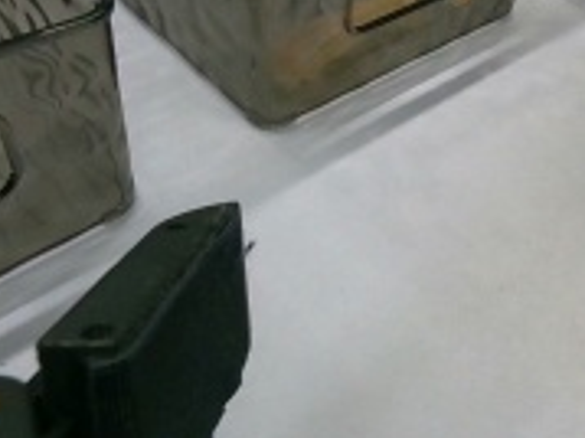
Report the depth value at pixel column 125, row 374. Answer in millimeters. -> approximately 70 millimetres
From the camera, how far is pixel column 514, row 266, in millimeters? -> approximately 233 millimetres
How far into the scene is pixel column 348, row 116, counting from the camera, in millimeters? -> approximately 276 millimetres
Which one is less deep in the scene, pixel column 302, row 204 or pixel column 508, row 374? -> pixel column 508, row 374
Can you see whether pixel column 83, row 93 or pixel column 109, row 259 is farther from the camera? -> pixel column 109, row 259
